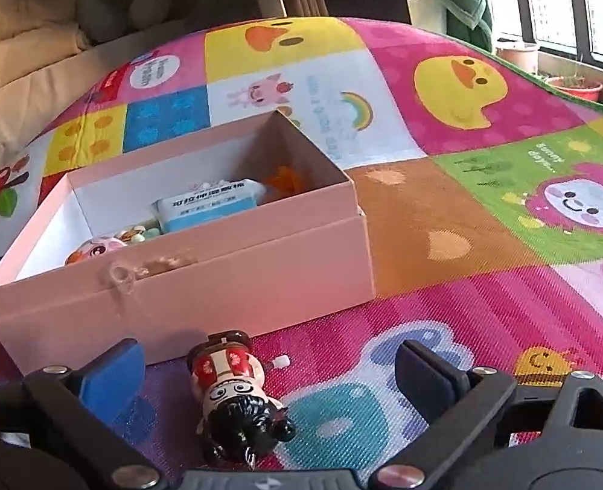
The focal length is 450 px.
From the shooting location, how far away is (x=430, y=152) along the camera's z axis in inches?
16.31

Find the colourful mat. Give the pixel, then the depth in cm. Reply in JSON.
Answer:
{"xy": [504, 204], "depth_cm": 31.7}

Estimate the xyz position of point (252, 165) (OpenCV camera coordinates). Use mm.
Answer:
(-41, -68, 380)

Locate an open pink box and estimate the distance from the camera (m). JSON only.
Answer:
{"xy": [190, 289], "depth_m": 0.204}

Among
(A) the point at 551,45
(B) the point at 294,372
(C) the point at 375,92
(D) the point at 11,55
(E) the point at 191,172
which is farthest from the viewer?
(A) the point at 551,45

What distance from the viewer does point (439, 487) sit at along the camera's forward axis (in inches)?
2.26

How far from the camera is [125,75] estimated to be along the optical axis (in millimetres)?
546

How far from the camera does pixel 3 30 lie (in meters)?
1.123

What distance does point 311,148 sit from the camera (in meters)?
0.265

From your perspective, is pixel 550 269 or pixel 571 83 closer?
pixel 550 269

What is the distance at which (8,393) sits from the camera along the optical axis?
0.241 feet

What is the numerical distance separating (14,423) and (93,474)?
0.102ft

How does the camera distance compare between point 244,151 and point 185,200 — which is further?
point 244,151

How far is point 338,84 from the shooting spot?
0.478 m

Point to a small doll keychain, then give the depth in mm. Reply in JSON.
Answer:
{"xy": [235, 391], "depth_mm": 159}

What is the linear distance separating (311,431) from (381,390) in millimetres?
35

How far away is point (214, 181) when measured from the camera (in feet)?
1.245

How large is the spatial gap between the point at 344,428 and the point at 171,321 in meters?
0.097

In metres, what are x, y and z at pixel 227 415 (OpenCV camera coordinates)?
(-0.026, 0.061, 0.152)

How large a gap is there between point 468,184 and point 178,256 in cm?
25.0
